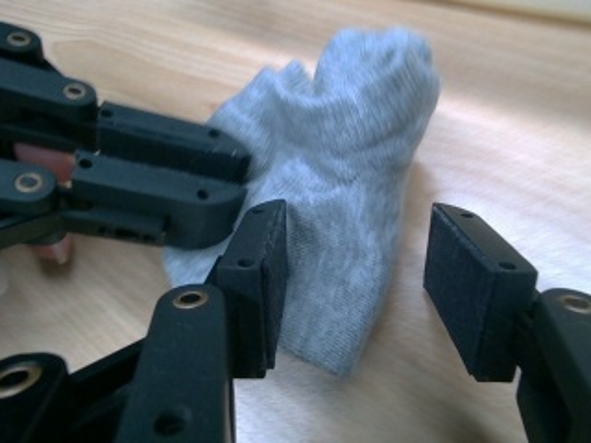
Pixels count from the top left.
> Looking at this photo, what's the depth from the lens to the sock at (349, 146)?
8.8 centimetres
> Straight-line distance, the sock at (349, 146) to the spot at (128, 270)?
9.2 centimetres
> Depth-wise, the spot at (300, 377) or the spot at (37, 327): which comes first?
The spot at (300, 377)
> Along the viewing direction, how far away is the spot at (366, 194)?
8.9 centimetres
